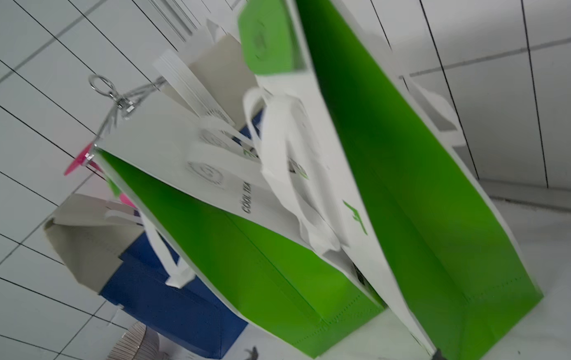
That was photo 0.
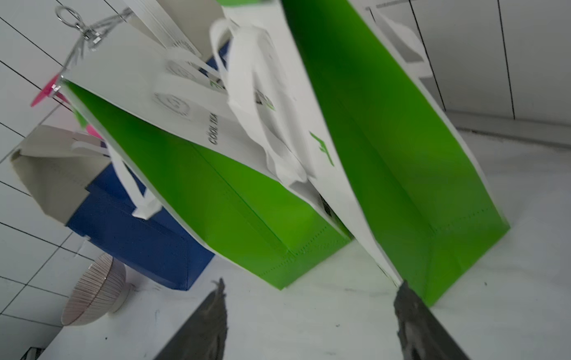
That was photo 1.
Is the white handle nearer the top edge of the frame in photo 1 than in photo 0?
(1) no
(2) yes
(2) yes

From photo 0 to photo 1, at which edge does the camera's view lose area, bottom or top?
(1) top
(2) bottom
(1) top

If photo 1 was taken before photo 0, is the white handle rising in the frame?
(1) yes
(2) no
(2) no

